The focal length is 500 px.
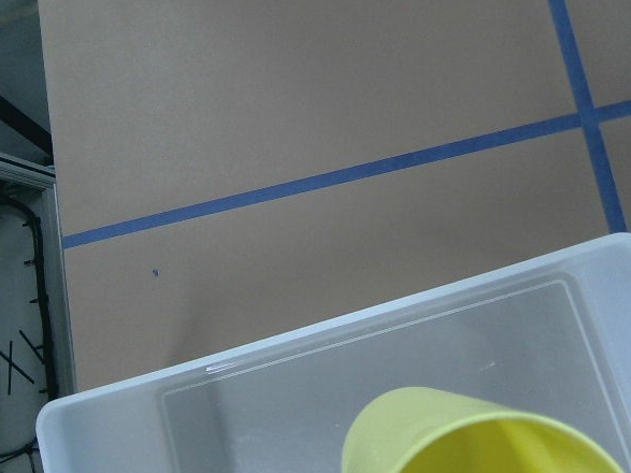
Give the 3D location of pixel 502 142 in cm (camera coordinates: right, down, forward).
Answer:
(12.4, -6.2, 33.2)

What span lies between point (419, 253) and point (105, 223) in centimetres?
24.3

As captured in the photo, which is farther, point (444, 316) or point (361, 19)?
point (361, 19)

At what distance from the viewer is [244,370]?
35.0 cm

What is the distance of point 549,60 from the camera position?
1.084ft

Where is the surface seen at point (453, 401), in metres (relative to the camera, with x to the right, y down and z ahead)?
(0.063, 0.076, 0.229)

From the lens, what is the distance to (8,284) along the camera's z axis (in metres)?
1.214

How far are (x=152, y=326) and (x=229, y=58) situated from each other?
212mm

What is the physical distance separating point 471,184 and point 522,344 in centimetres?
10.8

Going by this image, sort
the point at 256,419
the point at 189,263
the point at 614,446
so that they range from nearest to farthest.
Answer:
the point at 614,446
the point at 256,419
the point at 189,263

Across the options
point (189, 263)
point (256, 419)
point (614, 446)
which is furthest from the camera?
point (189, 263)

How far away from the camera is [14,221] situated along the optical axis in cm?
122.9

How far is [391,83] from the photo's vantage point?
0.354 meters

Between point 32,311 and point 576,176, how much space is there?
4.040ft

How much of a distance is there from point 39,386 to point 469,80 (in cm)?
120.3

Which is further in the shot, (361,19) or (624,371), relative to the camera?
(361,19)

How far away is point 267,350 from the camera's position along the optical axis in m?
0.348

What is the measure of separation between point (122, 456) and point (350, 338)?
182 mm

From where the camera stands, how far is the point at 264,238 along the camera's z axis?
0.362 metres

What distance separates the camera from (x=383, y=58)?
1.171ft

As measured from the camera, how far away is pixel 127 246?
0.386 m

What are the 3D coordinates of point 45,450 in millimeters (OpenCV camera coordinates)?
(-148, 118, 272)
